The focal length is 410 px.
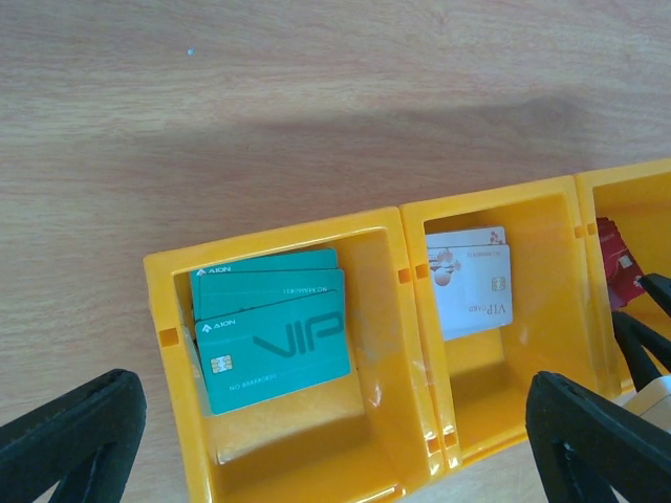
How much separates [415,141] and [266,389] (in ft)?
0.64

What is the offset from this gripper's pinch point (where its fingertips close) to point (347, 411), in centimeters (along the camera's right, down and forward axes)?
(1.0, 7.5, 17.7)

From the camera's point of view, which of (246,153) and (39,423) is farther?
(246,153)

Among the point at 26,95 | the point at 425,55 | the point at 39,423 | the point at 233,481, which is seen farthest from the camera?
the point at 425,55

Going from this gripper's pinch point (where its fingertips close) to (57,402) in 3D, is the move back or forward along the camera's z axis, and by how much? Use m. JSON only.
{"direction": "back", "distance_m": 0.021}

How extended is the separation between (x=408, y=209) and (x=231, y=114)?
0.417 feet

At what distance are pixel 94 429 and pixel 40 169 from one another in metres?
0.20

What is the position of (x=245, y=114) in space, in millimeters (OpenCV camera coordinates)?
(-54, -83, 254)

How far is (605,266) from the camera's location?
1.047 ft

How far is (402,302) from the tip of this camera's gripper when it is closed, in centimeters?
11.3

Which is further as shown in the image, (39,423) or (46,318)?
(46,318)

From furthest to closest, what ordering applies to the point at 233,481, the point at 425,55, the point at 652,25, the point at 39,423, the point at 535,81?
the point at 652,25, the point at 535,81, the point at 425,55, the point at 233,481, the point at 39,423

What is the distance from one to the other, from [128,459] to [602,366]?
0.26m

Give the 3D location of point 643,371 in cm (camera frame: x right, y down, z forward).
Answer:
(19.4, 7.7, 25.3)

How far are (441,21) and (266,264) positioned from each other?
0.22 m

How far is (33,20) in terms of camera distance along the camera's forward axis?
21.7cm

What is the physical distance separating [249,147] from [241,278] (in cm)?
8.3

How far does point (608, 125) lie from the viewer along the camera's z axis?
0.36 metres

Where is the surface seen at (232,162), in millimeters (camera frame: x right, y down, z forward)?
(-61, -52, 251)

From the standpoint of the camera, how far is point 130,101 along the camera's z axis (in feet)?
0.76

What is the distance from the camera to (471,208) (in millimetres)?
217

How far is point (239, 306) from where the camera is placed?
0.23m

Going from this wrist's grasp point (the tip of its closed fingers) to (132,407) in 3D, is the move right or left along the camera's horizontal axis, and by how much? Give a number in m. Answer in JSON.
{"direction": "left", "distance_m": 0.045}

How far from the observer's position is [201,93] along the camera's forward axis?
0.24 m

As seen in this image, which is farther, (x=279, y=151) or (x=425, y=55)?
(x=425, y=55)

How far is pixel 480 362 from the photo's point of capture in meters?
0.31

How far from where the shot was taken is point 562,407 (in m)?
0.08
